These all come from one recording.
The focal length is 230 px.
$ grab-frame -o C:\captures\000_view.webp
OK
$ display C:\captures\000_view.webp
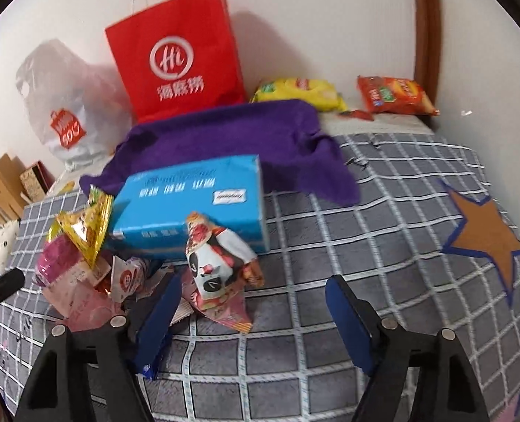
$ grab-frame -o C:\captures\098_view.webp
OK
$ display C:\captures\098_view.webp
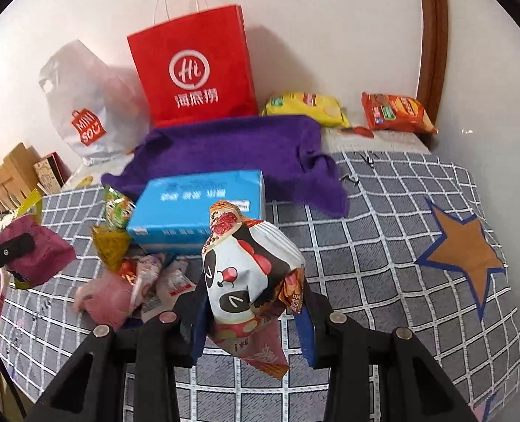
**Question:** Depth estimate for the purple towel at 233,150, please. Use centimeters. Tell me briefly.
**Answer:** Close to 40.2 cm.

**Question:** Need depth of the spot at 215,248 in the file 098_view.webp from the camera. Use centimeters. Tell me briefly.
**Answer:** Looks like 9.2 cm.

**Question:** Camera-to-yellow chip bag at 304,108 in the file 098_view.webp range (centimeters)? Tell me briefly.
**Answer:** 43.4 cm from the camera.

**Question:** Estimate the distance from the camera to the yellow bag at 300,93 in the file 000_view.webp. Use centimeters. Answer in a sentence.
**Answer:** Its depth is about 39.2 cm.

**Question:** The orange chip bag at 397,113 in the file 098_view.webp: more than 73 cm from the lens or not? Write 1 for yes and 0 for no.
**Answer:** 0

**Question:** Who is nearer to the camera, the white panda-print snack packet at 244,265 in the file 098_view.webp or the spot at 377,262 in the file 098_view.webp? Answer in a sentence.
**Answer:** The white panda-print snack packet at 244,265 in the file 098_view.webp is closest.

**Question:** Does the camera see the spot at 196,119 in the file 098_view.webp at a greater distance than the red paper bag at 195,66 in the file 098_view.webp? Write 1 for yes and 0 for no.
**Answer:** 1

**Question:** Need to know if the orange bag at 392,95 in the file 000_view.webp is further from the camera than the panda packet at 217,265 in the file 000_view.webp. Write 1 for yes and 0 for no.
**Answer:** 1

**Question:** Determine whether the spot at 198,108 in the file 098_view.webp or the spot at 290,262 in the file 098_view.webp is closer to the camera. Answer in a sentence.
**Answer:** The closer one is the spot at 290,262 in the file 098_view.webp.

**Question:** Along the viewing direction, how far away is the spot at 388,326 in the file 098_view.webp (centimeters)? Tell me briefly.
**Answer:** Depth: 17.3 cm.

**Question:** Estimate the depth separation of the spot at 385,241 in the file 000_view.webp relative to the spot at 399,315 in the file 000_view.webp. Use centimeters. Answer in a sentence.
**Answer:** The spot at 385,241 in the file 000_view.webp is 5.1 cm farther back.

